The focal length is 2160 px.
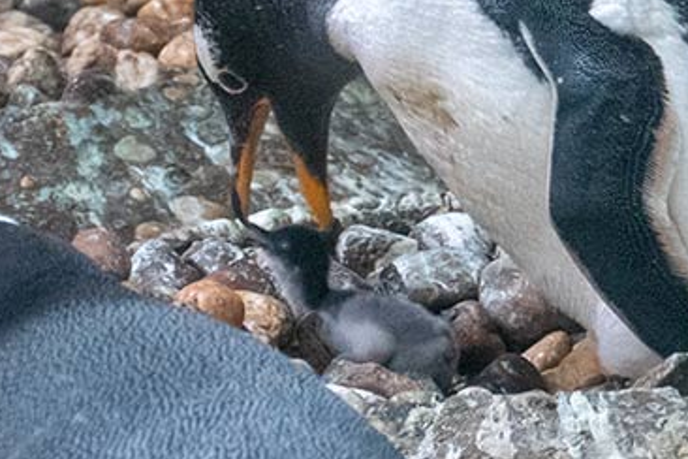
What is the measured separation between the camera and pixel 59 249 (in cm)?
251

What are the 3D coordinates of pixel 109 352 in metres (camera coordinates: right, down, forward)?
(-0.24, 0.13, 2.23)

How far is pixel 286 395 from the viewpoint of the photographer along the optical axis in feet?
7.16

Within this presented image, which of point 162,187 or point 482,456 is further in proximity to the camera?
point 162,187

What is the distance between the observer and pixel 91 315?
2317 millimetres

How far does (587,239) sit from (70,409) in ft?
4.25

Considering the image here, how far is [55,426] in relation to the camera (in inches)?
84.1

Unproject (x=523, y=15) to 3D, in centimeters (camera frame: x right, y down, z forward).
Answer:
(27, -32, 330)

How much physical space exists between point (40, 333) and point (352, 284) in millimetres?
1504

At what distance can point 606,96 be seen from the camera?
321cm

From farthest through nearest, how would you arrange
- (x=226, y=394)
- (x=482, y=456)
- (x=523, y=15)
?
(x=523, y=15) → (x=482, y=456) → (x=226, y=394)

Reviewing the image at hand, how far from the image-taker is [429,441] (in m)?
2.82

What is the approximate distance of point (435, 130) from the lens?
352 centimetres

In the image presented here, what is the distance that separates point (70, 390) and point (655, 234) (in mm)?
1340

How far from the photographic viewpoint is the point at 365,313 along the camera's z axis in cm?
354

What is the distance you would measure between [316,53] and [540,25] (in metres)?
0.54

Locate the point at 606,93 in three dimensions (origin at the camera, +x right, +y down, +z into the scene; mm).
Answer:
(386, -201, 3214)

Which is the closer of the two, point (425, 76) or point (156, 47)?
point (425, 76)

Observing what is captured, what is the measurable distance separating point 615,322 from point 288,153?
1.29 m

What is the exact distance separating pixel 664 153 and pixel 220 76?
37.7 inches

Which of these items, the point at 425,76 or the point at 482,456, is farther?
the point at 425,76

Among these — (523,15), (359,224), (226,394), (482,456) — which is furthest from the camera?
(359,224)

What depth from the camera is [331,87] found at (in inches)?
151
